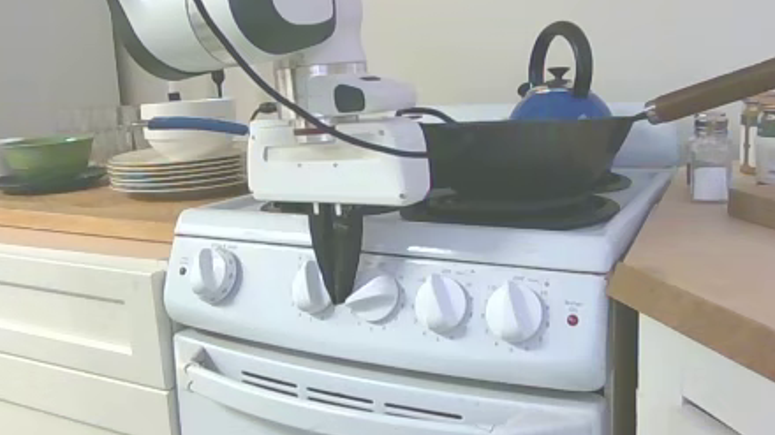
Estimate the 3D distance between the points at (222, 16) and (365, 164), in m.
0.172
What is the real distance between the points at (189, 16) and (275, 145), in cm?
17.1
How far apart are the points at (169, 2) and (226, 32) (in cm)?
6.0
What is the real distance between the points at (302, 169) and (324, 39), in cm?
13.4
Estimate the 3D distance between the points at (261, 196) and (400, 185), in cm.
17.6
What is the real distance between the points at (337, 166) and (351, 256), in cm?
8.9
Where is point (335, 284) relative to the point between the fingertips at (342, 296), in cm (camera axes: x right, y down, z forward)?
-0.6, -1.4, -1.2
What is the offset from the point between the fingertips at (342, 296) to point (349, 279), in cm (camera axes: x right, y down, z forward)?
0.7, -1.8, -1.0
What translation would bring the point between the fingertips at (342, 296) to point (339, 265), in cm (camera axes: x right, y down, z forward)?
-0.2, -3.3, -1.8
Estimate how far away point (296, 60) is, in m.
0.600
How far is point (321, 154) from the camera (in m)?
0.635
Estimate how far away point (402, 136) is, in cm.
58.3
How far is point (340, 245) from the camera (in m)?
0.641
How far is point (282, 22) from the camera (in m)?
0.523
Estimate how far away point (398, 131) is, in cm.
58.2
